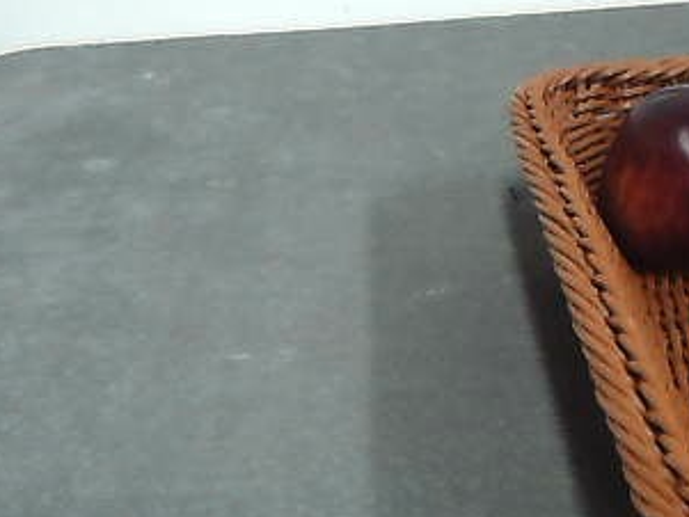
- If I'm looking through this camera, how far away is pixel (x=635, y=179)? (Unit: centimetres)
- Somewhere near 37 cm.
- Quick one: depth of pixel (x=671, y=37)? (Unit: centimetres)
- It's roughly 66 cm from the lens.
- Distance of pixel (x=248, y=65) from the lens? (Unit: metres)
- Depth: 0.68 m.
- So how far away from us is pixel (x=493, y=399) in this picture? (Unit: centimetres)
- About 34 cm.
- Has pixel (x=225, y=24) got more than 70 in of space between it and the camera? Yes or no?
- No
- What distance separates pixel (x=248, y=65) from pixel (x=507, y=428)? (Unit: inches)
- That's roughly 16 in.
